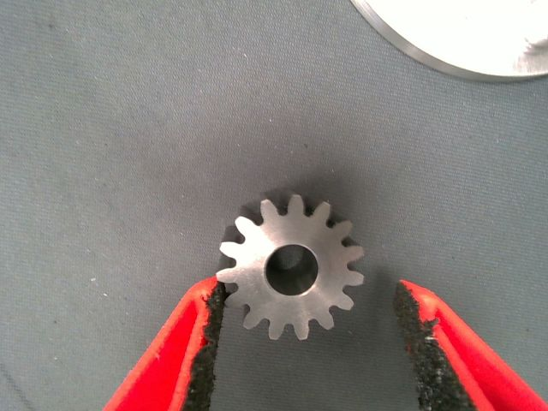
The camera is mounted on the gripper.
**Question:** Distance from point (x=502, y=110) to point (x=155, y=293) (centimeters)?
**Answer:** ~13.2 centimeters

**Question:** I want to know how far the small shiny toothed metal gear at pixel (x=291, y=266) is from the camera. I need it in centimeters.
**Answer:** ~9.9 centimeters

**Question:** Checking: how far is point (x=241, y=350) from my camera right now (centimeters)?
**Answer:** ~11.5 centimeters

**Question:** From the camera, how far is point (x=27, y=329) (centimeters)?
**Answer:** ~10.6 centimeters

